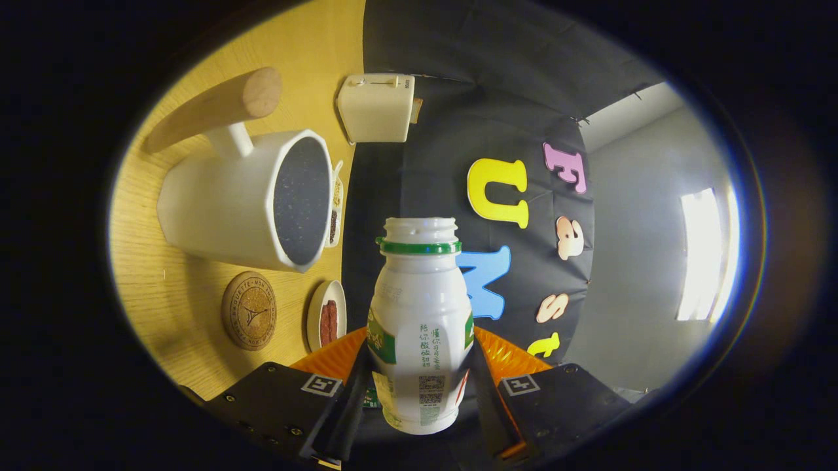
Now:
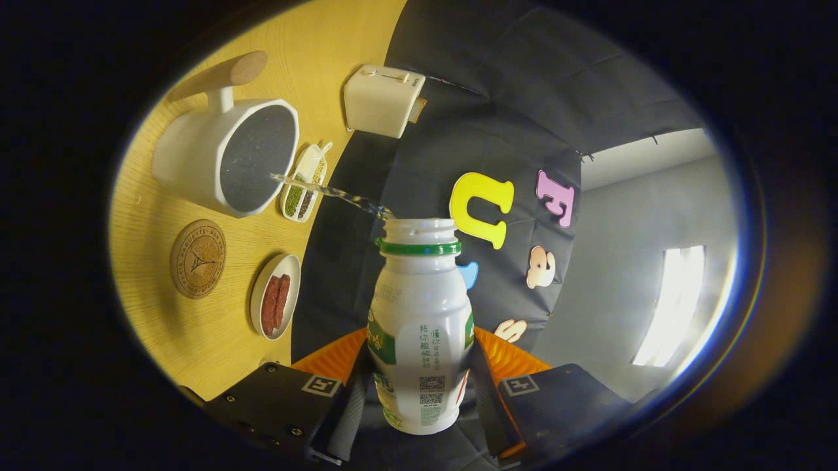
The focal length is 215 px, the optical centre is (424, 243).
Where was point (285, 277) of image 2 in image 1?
[331, 303]
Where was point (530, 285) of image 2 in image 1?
[563, 257]
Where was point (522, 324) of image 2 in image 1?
[564, 297]
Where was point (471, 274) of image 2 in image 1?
[504, 258]
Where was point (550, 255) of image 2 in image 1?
[575, 223]
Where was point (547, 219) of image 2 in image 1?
[563, 188]
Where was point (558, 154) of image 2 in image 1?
[556, 124]
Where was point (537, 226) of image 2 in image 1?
[556, 197]
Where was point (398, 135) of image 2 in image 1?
[403, 138]
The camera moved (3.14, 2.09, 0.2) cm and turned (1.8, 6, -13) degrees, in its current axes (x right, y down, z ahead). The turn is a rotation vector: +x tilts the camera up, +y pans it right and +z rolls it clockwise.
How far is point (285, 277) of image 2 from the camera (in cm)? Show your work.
Match in image 1: (331, 303)
Lens distortion: too large to triangulate
Depth by eye ≈ 38.6 cm
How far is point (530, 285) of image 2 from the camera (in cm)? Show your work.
Match in image 1: (563, 257)
Lens distortion: too large to triangulate
Depth by eye ≈ 99.0 cm
